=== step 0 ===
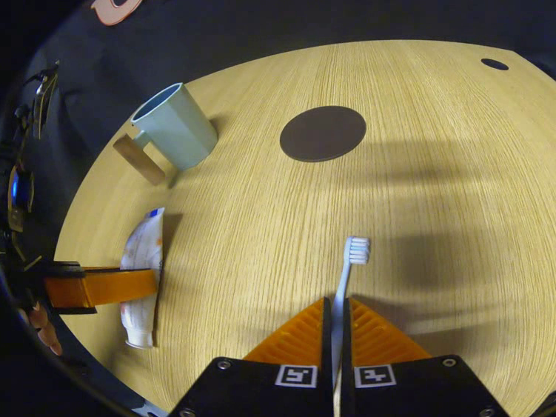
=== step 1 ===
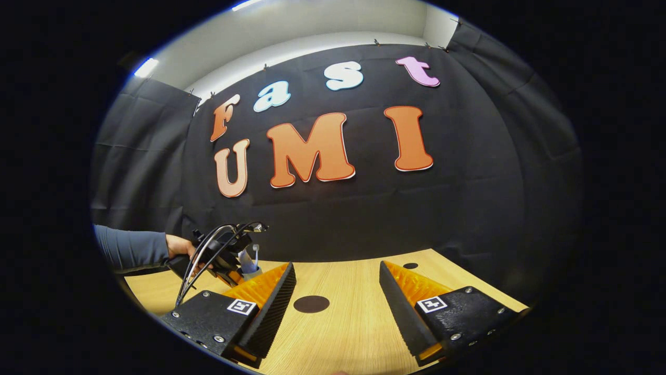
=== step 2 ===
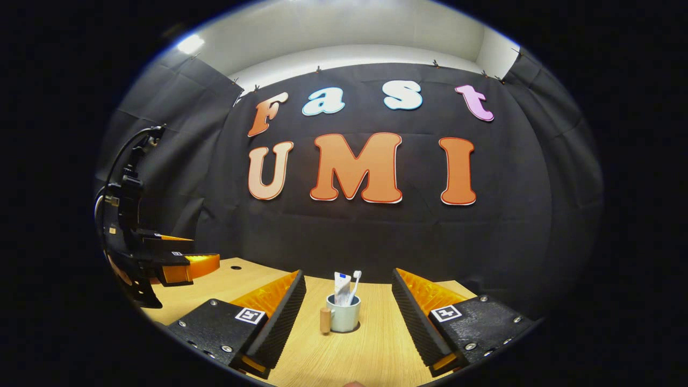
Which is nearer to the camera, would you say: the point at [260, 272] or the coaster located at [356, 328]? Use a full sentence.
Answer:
Of the point at [260, 272] and the coaster located at [356, 328], the one in front from the camera's view is the coaster located at [356, 328].
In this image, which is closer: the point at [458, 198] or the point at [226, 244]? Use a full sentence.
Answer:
Between the point at [458, 198] and the point at [226, 244], the lens is nearest to the point at [458, 198].
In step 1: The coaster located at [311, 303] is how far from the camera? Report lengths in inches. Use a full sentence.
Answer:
As far as I can tell, the coaster located at [311, 303] is 13.0 in from the camera.
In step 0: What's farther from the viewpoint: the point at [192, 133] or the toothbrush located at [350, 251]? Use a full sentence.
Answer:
Of the two, the point at [192, 133] and the toothbrush located at [350, 251], the farther is the point at [192, 133].
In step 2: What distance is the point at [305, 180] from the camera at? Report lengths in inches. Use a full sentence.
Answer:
The distance between the camera and the point at [305, 180] comes out to 27.6 in.
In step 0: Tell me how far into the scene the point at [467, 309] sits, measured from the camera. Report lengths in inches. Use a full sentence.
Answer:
The scene depth at the point at [467, 309] is 3.8 in.
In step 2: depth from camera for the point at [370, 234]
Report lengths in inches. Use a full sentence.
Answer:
As far as I can tell, the point at [370, 234] is 24.6 in from the camera.
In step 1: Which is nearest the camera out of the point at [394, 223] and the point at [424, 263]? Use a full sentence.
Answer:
Comparing the point at [394, 223] and the point at [424, 263], the smaller distance from the camera belongs to the point at [424, 263].
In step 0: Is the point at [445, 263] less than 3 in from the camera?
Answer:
No
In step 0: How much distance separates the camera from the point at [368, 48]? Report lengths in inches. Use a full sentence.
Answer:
The depth of the point at [368, 48] is 11.6 in.
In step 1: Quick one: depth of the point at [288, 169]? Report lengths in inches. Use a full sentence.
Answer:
From where the picture was taken, the point at [288, 169] is about 26.2 in away.
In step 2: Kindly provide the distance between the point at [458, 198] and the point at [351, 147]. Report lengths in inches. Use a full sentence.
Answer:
The actual distance between the point at [458, 198] and the point at [351, 147] is close to 18.5 in.
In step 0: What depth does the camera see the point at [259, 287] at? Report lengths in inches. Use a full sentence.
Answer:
From the lens, the point at [259, 287] is about 6.3 in away.
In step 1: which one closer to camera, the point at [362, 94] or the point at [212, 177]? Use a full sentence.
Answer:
In the comparison between the point at [362, 94] and the point at [212, 177], the closer to the camera is the point at [362, 94].
